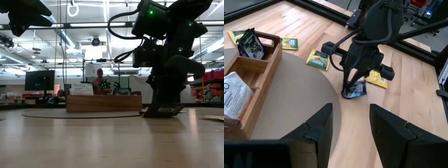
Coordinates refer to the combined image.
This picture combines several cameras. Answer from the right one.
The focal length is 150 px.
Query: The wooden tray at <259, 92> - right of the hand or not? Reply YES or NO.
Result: NO.
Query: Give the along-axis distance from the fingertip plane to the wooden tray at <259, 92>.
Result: 6.3 inches.
